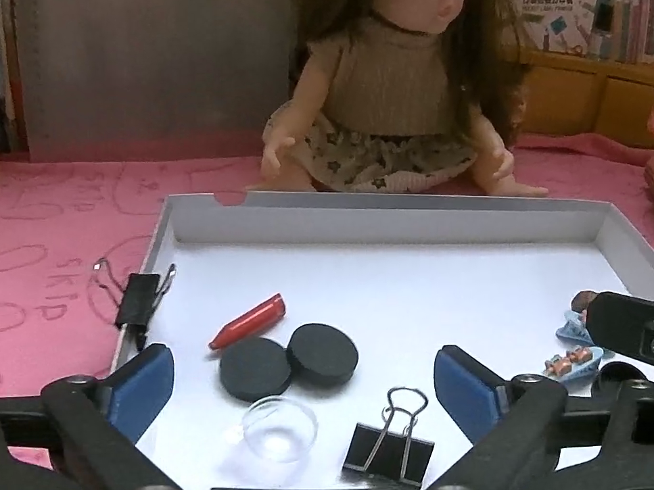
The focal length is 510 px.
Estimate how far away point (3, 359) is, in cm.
22.2
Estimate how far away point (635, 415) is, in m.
0.075
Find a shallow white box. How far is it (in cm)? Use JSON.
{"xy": [378, 213], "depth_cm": 30.6}
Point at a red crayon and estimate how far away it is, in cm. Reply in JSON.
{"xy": [249, 323], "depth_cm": 24.0}
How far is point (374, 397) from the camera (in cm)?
22.2
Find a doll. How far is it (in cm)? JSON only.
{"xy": [398, 75], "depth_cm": 34.1}
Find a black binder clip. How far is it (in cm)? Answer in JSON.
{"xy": [388, 447], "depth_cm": 18.5}
